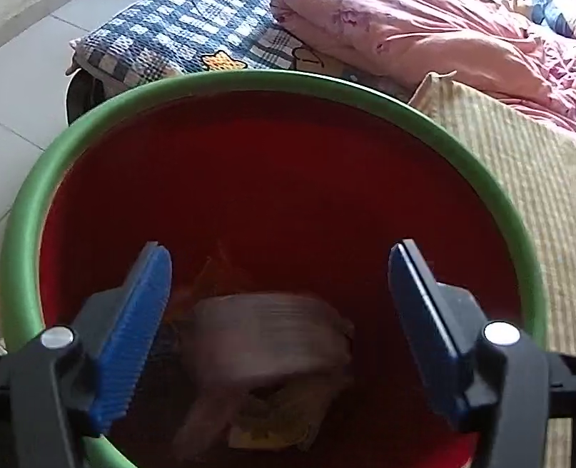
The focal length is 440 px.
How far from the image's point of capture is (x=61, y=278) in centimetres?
17.6

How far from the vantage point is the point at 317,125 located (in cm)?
26.1

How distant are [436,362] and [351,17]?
36.91 inches

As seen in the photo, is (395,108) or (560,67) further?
(560,67)

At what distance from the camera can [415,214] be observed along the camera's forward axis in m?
0.27

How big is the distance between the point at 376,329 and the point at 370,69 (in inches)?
29.84

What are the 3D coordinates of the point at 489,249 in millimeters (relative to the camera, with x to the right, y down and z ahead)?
(112, 13, 229)

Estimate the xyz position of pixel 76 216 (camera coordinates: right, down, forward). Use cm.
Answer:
(-9.6, -0.4, 18.4)

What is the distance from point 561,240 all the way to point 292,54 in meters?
0.78

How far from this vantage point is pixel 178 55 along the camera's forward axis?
0.79m

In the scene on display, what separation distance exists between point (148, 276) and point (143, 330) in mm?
14

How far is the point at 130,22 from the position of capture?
2.644ft

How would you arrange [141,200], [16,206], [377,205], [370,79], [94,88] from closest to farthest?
1. [16,206]
2. [141,200]
3. [377,205]
4. [94,88]
5. [370,79]

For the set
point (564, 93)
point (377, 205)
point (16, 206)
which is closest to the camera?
point (16, 206)

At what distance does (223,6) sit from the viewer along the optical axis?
957 millimetres

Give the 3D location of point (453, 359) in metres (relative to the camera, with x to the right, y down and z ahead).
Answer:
(0.031, 0.025, 0.078)

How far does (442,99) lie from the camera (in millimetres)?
378

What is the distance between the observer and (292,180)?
291 millimetres

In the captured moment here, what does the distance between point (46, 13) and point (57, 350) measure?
75.46 inches

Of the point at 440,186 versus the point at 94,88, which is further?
the point at 94,88

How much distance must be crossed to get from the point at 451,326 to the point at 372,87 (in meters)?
0.93

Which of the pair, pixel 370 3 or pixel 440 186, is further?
pixel 370 3

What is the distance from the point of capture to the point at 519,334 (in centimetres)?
7.7
